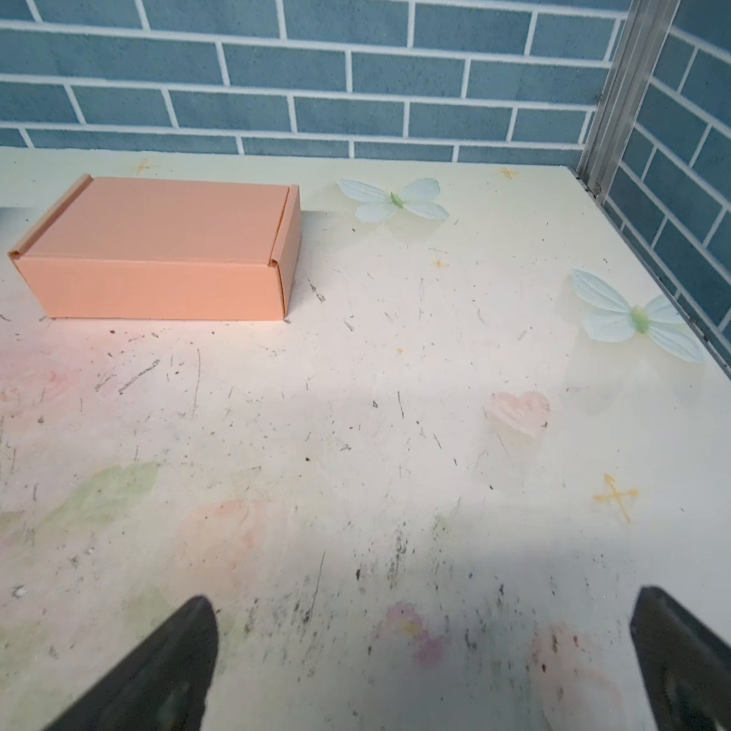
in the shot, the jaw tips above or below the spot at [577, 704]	above
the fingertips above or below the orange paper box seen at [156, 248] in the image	below
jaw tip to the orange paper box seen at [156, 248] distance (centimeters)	26.8
